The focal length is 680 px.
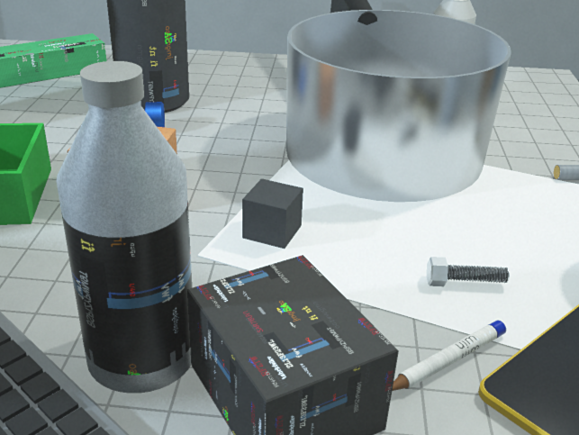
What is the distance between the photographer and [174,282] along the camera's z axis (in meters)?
0.375

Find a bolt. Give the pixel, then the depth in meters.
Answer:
(447, 272), 0.491 meters

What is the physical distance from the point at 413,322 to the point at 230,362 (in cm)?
16.3

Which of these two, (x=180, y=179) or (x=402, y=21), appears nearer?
(x=180, y=179)

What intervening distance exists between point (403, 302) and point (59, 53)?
1.830 ft

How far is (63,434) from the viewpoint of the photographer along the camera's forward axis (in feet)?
1.167

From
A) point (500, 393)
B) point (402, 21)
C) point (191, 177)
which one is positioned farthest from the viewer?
point (402, 21)

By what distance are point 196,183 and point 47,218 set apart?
0.445 ft

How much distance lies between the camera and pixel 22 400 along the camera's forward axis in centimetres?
37.1

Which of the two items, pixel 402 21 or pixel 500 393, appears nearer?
pixel 500 393

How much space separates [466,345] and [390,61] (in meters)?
0.389

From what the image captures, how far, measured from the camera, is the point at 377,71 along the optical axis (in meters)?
0.740

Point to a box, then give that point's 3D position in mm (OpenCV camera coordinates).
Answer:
(289,364), at (0, 74, 341)

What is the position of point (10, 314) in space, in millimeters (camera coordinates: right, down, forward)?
(-190, 66, 456)

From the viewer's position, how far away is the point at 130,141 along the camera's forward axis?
1.094 feet

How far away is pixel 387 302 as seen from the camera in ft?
1.584

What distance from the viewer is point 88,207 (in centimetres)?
33.5

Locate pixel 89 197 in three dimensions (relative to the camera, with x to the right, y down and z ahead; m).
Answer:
(-0.099, -0.010, 0.333)

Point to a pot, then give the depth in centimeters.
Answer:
[385,113], 55.8 centimeters

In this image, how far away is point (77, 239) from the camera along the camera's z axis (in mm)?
350
